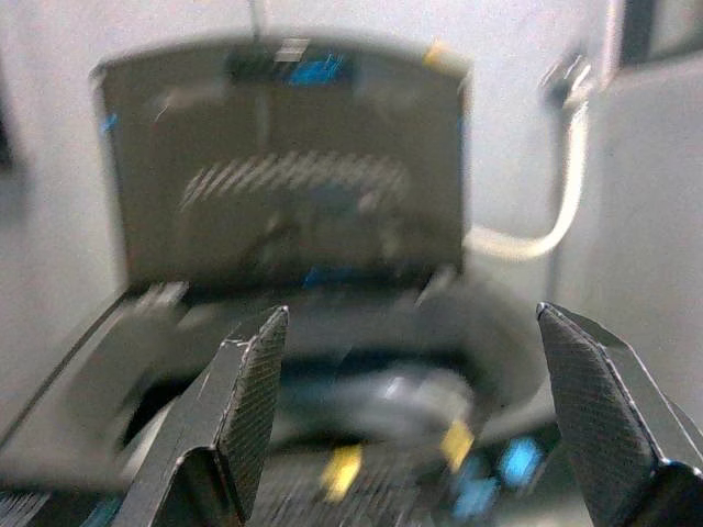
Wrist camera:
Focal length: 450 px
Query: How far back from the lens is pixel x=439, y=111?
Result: 53.4 cm
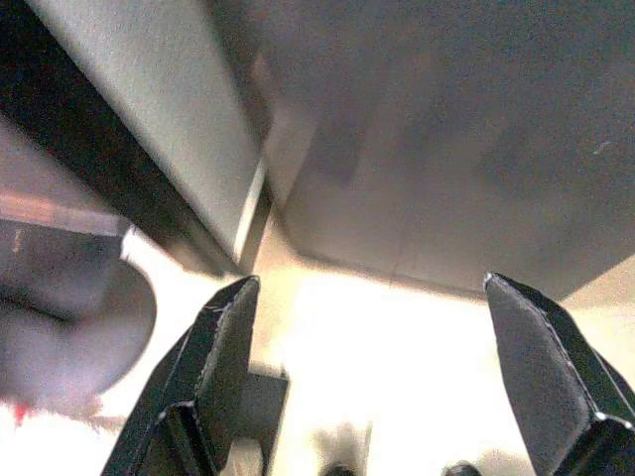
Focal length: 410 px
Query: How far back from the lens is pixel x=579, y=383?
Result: 6.9 cm
